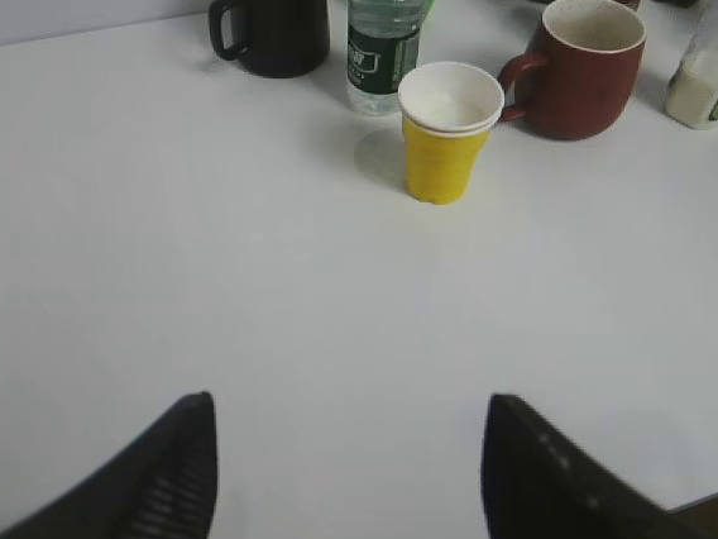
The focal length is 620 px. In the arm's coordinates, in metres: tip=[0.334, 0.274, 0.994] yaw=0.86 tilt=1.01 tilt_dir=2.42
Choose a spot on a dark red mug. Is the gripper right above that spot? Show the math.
Dark red mug: pixel (574, 77)
Spot straight below the gripper: below the image
Error right in the image ~ 0.178 m
Error up in the image ~ 0.358 m
Image right, in the arm's axes = (cos(yaw), sin(yaw)) = (cos(0.86), sin(0.86)) = (0.652, 0.758)
Image up, in the arm's axes = (-sin(yaw), cos(yaw)) = (-0.758, 0.652)
Move = error right * image right + error up * image up = 0.178 * (0.652, 0.758) + 0.358 * (-0.758, 0.652) = (-0.155, 0.368) m
New position = tip + move = (0.334, 0.274) + (-0.155, 0.368) = (0.179, 0.642) m
Length of the move = sqrt((-0.155)**2 + 0.368**2) = 0.399 m
Lined up (within 0.02 m)? 0.399 >= 0.02, so no
